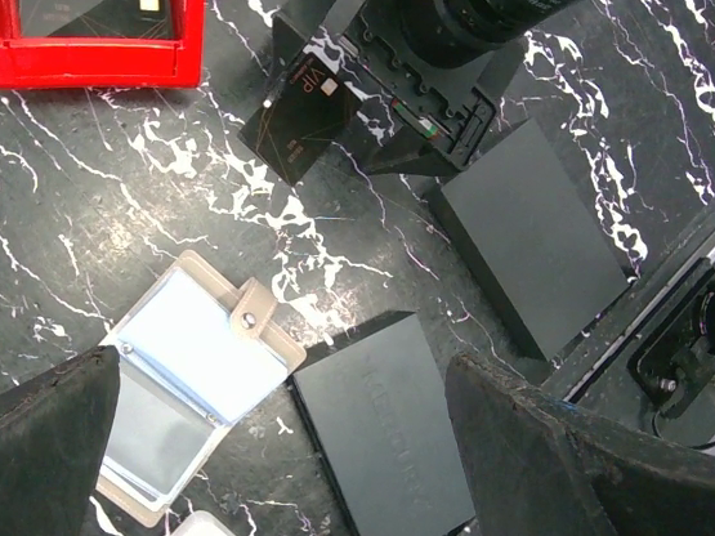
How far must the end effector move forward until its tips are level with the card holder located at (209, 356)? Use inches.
4.4 in
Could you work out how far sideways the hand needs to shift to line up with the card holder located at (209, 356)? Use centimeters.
4.7 cm left
